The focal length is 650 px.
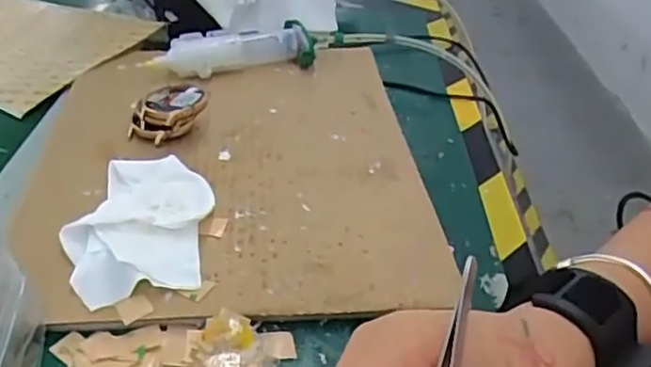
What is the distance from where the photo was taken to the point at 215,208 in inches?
15.37

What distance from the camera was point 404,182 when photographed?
0.431 metres

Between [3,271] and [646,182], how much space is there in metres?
1.863

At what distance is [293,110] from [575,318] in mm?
296

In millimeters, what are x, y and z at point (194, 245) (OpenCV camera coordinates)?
(-72, 34, 359)

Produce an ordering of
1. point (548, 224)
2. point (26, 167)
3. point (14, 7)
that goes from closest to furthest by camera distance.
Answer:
point (26, 167), point (14, 7), point (548, 224)

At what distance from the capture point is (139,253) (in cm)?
34.6

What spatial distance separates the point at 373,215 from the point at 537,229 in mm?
1315

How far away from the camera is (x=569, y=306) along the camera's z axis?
10.16 inches

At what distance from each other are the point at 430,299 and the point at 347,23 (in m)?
0.453

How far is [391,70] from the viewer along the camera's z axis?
59.1 cm

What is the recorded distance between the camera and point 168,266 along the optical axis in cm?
34.4

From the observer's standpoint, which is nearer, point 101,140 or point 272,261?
point 272,261

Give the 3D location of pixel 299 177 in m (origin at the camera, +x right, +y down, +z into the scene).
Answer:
(-0.017, -0.004, 0.425)

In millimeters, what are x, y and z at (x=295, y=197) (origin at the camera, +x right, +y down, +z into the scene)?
(-19, 9, 410)

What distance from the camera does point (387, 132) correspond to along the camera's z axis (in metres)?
0.488

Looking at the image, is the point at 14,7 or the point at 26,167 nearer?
the point at 26,167

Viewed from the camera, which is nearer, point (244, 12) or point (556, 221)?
point (244, 12)

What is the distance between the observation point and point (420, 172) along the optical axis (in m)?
0.460

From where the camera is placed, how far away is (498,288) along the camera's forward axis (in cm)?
36.4

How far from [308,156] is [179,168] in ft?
0.291

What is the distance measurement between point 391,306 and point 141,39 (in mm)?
375

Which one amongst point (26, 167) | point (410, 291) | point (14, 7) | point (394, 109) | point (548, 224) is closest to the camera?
point (410, 291)
